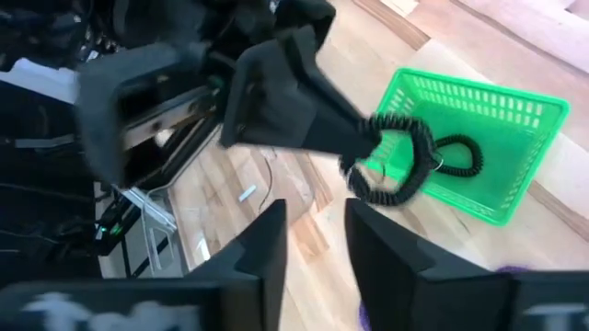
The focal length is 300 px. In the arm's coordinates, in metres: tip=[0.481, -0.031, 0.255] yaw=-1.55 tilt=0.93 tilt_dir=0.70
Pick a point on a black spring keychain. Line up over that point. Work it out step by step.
Black spring keychain: pixel (401, 123)
Going straight down, the gripper lands at: (470, 244)
Error right in the image ≈ 0.018 m (measured in the arm's xy plane; from this camera angle, the point appears left of the landing spot)
Error up in the image ≈ 0.048 m
Image right, in the arm's axes = (cos(yaw), sin(yaw)) = (cos(-1.55), sin(-1.55)) = (0.021, -1.000)
Image up, in the arm's axes = (-sin(yaw), cos(yaw)) = (1.000, 0.021)
Move = error right × image right + error up × image up = 0.018 × (0.021, -1.000) + 0.048 × (1.000, 0.021) = (0.048, -0.017) m
New position = tip + move = (0.481, -0.031) + (0.048, -0.017) = (0.529, -0.048) m
Length of the move = √(0.048² + (-0.017)²) = 0.051 m
Lined up to begin with (within 0.02 m)? 0.051 ≥ 0.02, so no
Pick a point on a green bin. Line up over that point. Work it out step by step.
Green bin: pixel (512, 119)
Going straight down, the gripper lands at: (470, 244)
Error right in the image ≈ 0.057 m
Error up in the image ≈ 0.115 m
Image right, in the arm's axes = (cos(yaw), sin(yaw)) = (cos(-1.55), sin(-1.55)) = (0.021, -1.000)
Image up, in the arm's axes = (-sin(yaw), cos(yaw)) = (1.000, 0.021)
Move = error right × image right + error up × image up = 0.057 × (0.021, -1.000) + 0.115 × (1.000, 0.021) = (0.116, -0.055) m
New position = tip + move = (0.481, -0.031) + (0.116, -0.055) = (0.597, -0.086) m
Length of the move = √(0.116² + (-0.055)²) = 0.128 m
Lined up to begin with (within 0.02 m)? 0.128 ≥ 0.02, so no
